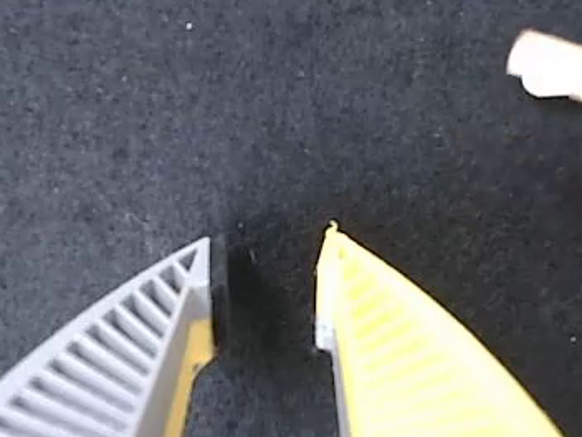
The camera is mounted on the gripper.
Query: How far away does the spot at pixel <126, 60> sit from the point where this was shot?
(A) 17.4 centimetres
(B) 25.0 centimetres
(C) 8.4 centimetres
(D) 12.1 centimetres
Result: D
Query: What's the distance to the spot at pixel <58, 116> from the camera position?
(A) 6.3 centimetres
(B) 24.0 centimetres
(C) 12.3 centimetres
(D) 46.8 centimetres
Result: C
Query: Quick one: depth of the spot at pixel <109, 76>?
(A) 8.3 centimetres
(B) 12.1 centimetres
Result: B
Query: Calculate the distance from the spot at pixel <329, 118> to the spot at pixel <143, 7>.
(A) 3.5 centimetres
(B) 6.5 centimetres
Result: A
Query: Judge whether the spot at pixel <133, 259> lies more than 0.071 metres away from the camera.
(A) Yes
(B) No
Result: A
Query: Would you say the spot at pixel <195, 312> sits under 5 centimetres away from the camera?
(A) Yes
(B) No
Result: B
